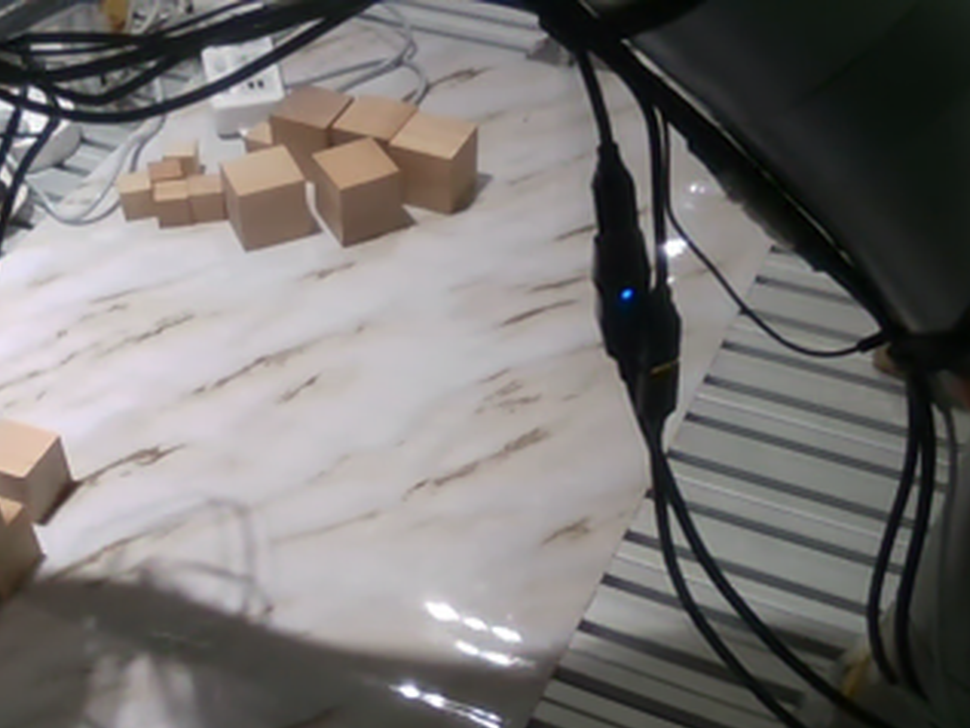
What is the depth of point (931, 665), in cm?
68.8
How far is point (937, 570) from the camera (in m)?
0.687
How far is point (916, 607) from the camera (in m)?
0.695
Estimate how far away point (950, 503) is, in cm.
68.8
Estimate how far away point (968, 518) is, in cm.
67.8
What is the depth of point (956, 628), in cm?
67.6
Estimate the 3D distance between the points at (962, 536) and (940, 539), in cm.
1.1
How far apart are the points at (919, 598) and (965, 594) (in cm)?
2.5
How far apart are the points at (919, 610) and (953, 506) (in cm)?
5.3
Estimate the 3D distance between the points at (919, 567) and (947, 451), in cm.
5.9
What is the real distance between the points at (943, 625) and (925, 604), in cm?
1.5
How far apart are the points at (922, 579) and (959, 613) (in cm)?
2.7
